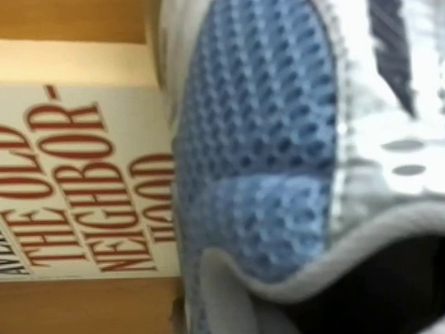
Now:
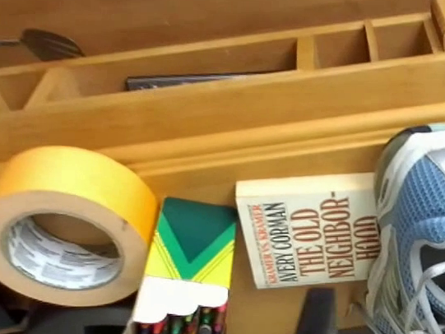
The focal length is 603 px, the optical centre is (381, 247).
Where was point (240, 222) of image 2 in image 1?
out of view
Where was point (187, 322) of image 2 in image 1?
out of view
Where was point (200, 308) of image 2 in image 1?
out of view
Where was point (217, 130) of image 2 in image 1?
out of view
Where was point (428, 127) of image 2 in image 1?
out of view
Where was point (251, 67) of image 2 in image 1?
out of view
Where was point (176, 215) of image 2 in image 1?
out of view
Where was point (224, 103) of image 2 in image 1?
out of view
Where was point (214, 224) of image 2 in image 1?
out of view
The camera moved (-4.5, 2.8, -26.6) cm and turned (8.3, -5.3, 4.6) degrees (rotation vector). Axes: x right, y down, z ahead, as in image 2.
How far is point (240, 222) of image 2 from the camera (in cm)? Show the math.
Match in image 1: out of view, so can't triangulate
Depth by eye ≈ 47.8 cm
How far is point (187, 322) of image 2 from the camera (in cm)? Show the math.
Match in image 1: out of view, so can't triangulate
Depth by eye ≈ 40.9 cm
